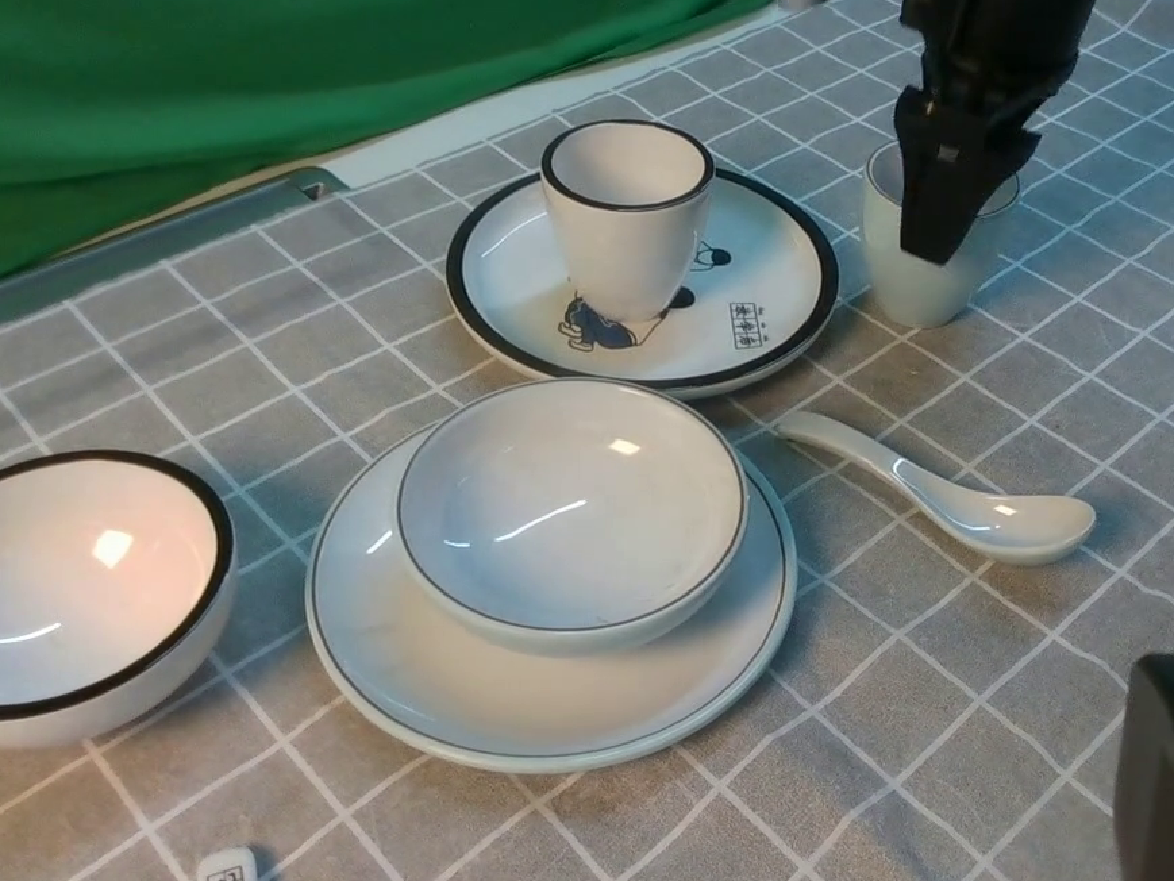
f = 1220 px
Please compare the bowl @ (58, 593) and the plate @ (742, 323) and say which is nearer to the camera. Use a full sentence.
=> Looking at the bowl @ (58, 593) and the plate @ (742, 323), the camera sits closer to the bowl.
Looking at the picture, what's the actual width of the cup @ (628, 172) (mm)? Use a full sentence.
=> A gripper closing on the cup @ (628, 172) needs an opening of about 68 millimeters.
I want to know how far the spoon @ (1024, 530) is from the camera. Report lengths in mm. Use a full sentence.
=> The spoon @ (1024, 530) appears at a camera distance of 499 millimeters.
